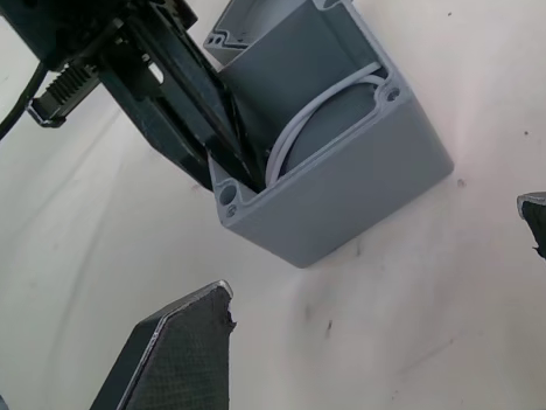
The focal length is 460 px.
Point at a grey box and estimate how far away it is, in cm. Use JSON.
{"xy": [368, 153], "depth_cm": 13.9}
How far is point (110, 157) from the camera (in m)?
0.26
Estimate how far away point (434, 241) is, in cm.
15.6
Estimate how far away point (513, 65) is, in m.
0.17
